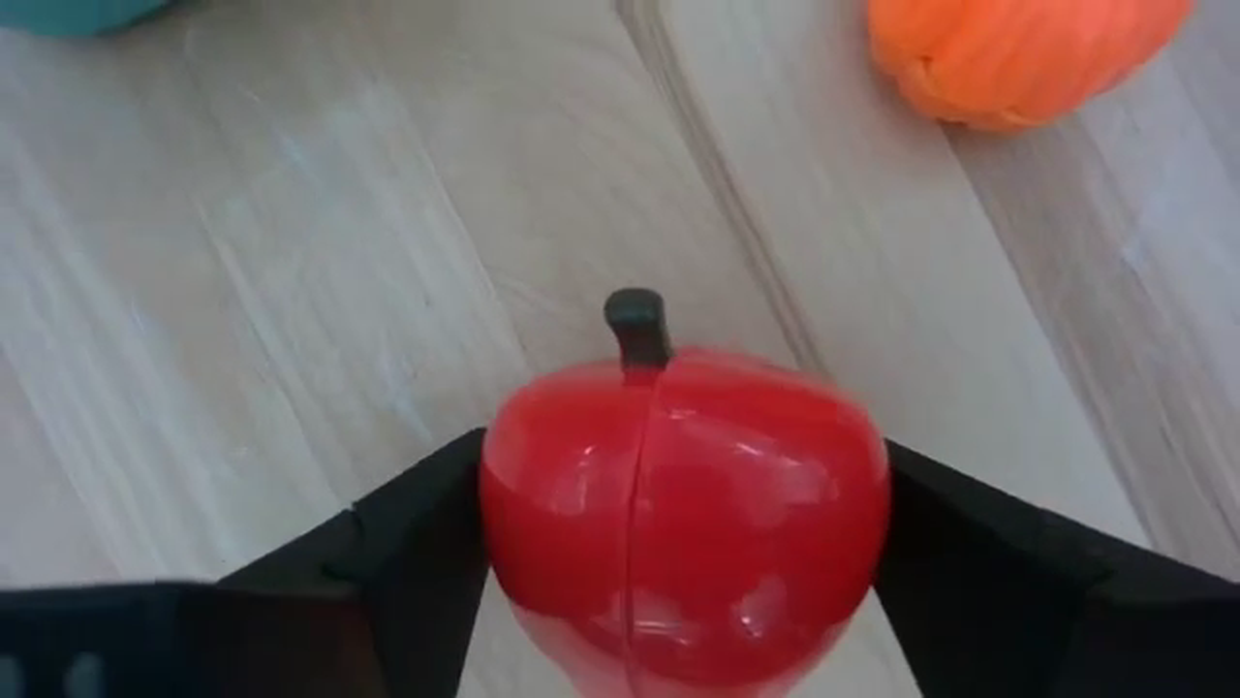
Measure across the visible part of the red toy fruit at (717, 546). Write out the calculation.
True size ~ 5.1 cm
Edges: (492, 425), (848, 617)
Apparent size = sqrt((848 - 492)**2 + (617 - 425)**2) = 404 px
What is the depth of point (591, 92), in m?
0.124
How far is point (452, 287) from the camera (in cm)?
12.3
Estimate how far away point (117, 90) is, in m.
0.124
